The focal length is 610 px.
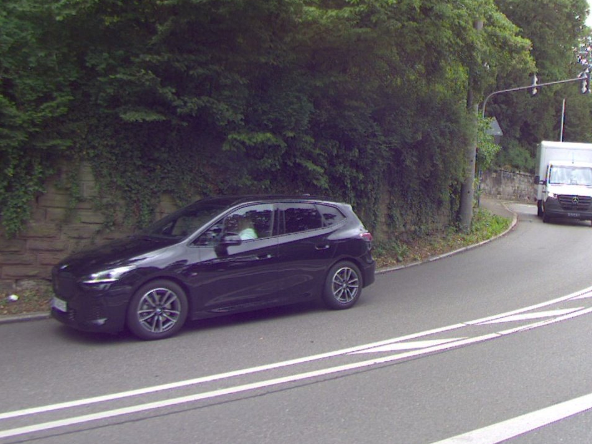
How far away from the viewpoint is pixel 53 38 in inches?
343

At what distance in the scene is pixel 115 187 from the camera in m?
9.84

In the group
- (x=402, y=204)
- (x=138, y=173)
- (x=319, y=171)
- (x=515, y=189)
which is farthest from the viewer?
(x=515, y=189)

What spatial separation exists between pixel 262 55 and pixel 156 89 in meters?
1.86

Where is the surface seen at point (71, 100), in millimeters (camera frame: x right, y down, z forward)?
(-3262, -1728, 9270)

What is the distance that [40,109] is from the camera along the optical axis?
8571 mm

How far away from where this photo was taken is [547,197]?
71.3ft

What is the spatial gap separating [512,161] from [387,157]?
3500 centimetres

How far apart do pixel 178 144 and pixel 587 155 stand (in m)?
18.7

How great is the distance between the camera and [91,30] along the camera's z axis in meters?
8.90

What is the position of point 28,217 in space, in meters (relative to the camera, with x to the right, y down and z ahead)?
(-3.81, -0.07, 9.22)

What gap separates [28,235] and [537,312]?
23.6 feet

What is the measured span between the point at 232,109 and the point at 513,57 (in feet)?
24.4

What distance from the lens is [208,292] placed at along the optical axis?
744 centimetres

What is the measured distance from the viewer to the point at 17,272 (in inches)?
364

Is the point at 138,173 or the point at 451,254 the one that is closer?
the point at 138,173

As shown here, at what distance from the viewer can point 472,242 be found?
50.4 feet

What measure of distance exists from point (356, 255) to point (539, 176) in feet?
54.9

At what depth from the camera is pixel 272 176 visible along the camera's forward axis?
11.5 metres

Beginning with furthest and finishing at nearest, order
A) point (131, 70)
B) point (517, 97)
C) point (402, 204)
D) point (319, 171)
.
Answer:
point (517, 97) > point (402, 204) > point (319, 171) > point (131, 70)

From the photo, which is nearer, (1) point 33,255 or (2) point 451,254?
(1) point 33,255

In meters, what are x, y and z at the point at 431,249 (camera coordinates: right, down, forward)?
(3.13, 0.59, 13.93)

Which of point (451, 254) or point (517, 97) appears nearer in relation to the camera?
point (451, 254)
